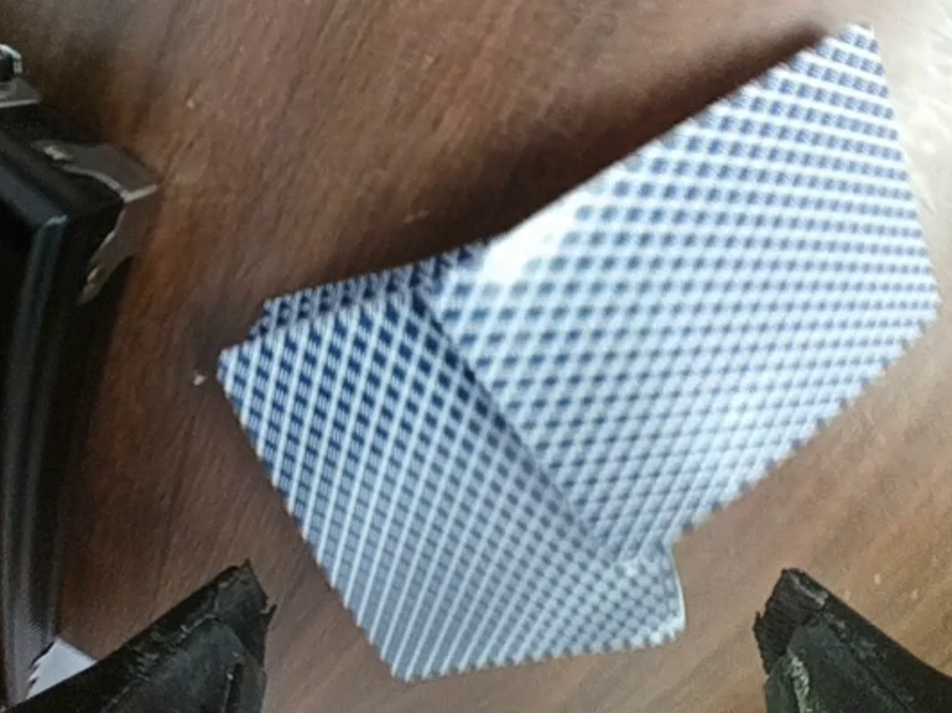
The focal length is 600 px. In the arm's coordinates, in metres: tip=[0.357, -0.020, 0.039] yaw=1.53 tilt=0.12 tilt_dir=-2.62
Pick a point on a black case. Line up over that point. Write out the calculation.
Black case: pixel (15, 224)
Going straight down, the gripper lands at: (518, 574)
Error right in the image ~ -0.075 m
Error up in the image ~ 0.069 m
Image right, in the arm's axes = (cos(yaw), sin(yaw)) = (cos(1.53), sin(1.53)) = (0.041, 0.999)
Image up, in the arm's axes = (-sin(yaw), cos(yaw)) = (-0.999, 0.041)
Move = error right * image right + error up * image up = -0.075 * (0.041, 0.999) + 0.069 * (-0.999, 0.041) = (-0.072, -0.072) m
New position = tip + move = (0.357, -0.020) + (-0.072, -0.072) = (0.285, -0.092) m
Length of the move = sqrt((-0.072)**2 + (-0.072)**2) = 0.102 m
Lined up before the move (within 0.02 m)? 0.102 >= 0.02, so no
